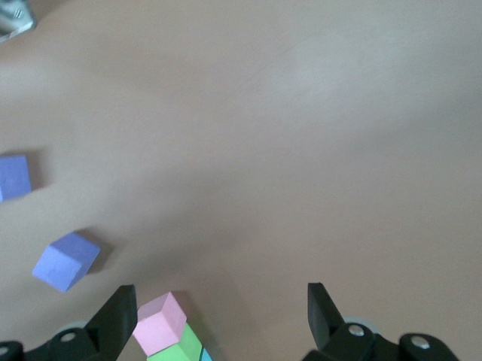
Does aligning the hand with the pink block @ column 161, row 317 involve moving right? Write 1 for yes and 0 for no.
0
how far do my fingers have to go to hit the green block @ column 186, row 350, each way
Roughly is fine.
Move the gripper 78 millimetres left, 248 millimetres down and 279 millimetres forward.
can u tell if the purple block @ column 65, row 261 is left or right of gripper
It's left for the purple block @ column 65, row 261.
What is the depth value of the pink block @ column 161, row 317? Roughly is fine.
Looks like 449 millimetres.
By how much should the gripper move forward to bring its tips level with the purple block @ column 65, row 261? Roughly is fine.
About 264 millimetres along the axis.
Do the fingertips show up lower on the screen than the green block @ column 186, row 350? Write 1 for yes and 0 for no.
0.
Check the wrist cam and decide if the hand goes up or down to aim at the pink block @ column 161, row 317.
Down, in the camera frame.
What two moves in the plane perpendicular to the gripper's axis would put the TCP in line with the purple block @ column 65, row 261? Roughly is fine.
The alignment correction needed for the purple block @ column 65, row 261 in gripper coordinates is 253 millimetres left and 91 millimetres down.
